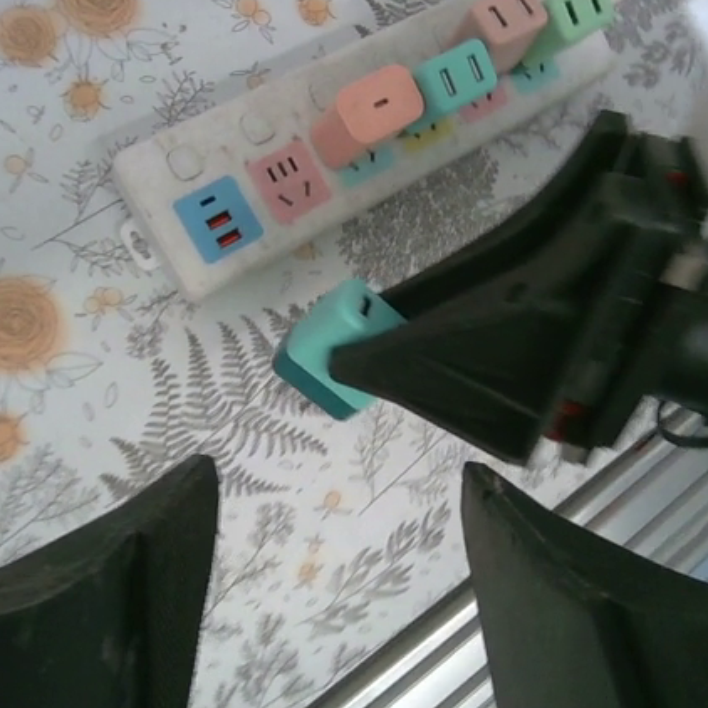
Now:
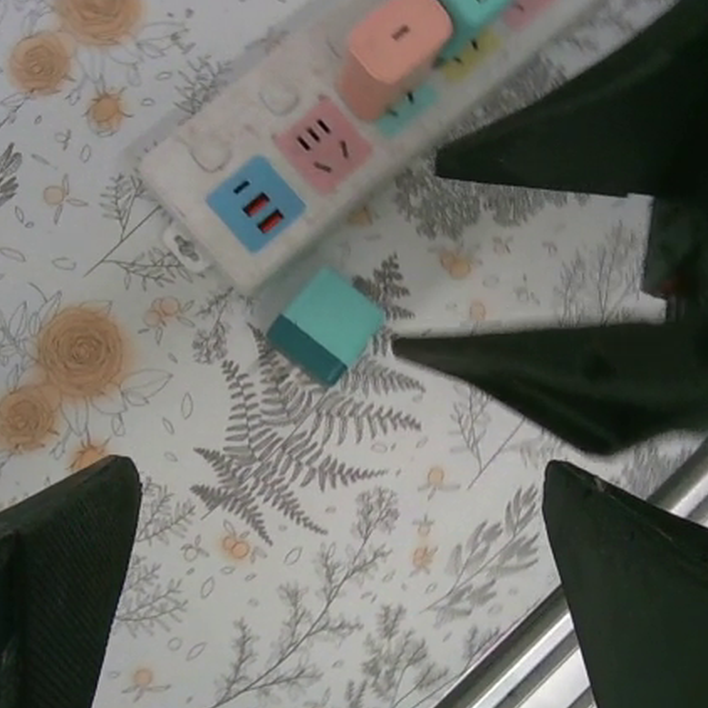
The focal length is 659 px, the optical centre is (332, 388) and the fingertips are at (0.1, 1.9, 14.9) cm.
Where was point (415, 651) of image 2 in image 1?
[286, 661]
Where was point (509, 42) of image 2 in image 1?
[460, 131]
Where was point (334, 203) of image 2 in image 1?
[290, 235]
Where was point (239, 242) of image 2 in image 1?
[197, 251]
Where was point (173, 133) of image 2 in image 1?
[151, 135]
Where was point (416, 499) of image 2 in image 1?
[311, 518]
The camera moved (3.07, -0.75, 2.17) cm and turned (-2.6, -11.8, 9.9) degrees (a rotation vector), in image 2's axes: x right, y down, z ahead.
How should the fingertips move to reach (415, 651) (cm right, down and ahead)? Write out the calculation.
Match in image 1: (286, 661)
Lens distortion: small
Without the rotation = (286, 661) rotated by (2.6, 11.8, -9.9) degrees = (467, 622)
Disparity in x = 467 - 415 = 52 px
Pixels from centre = 467 - 332 = 135 px
Depth = (focal length * move right - pixels from centre * move ahead) / disparity = (659 * 3.07 - 135 * 2.17) / 52 = (2023.13 - 292.95) / 52 = 1730.18 / 52 = 33.3 cm
Right of the camera = (x - centre x) * depth / focal length = (415 - 332) * 33.3 / 659 = 4.2 cm
Down from the camera = (y - centre y) * depth / focal length = (651 - 388) * 33.3 / 659 = 13.3 cm
Offset = (right, down, depth) - fingertips = (4.2, 13.3, 33.3) - (0.1, 1.9, 14.9) = (4.1, 11.4, 18.4) cm
Between the fingers? no
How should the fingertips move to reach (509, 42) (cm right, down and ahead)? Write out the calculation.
Match in image 1: (460, 131)
Lens distortion: small
Without the rotation = (460, 131) rotated by (2.6, 11.8, -9.9) degrees = (558, 48)
Disparity in x = 558 - 509 = 49 px
Pixels from centre = 558 - 332 = 226 px
Depth = (focal length * move right - pixels from centre * move ahead) / disparity = (659 * 3.07 - 226 * 2.17) / 49 = (2023.13 - 490.42) / 49 = 1532.71 / 49 = 31.3 cm
Right of the camera ≈ 8.4 cm
Down from the camera ≈ -16.7 cm
Offset = (right, down, depth) - fingertips = (8.4, -16.7, 31.3) - (0.1, 1.9, 14.9) = (8.3, -18.6, 16.4) cm
Between the fingers? no
